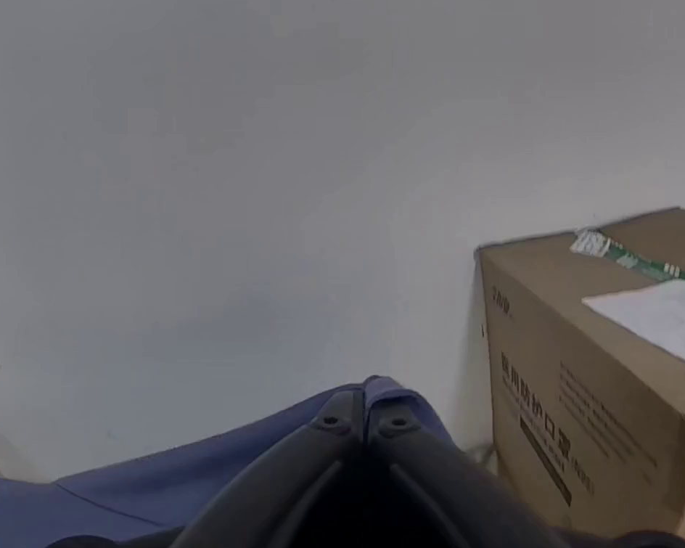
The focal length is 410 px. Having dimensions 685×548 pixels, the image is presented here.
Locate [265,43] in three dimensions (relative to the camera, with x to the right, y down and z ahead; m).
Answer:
(-0.151, -0.433, 0.694)

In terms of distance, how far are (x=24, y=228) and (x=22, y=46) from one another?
420 mm

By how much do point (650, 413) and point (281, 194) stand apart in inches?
27.03

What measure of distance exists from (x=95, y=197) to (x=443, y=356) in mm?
826

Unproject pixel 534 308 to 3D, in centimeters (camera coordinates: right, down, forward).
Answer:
(28.6, 5.8, 57.6)

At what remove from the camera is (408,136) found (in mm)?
753

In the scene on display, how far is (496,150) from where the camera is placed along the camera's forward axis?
765mm

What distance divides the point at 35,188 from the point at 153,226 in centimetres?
31.7

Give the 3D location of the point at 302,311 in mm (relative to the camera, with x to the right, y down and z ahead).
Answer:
(-81, 77, 846)

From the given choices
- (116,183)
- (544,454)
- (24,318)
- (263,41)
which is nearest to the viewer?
(544,454)

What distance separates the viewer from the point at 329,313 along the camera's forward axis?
0.850 meters

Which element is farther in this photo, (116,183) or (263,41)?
(116,183)

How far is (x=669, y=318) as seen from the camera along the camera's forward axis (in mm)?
384

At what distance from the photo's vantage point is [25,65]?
67.1 cm

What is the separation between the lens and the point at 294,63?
2.319ft

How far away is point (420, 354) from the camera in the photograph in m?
0.884

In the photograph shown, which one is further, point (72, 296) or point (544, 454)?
point (72, 296)

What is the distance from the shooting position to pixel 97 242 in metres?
0.791

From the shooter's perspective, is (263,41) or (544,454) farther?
(263,41)

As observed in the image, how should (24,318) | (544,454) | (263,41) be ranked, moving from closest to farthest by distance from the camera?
(544,454)
(263,41)
(24,318)

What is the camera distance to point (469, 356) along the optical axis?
0.892 meters

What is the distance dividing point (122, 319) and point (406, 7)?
88.7 cm

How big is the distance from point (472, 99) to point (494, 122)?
0.214 feet
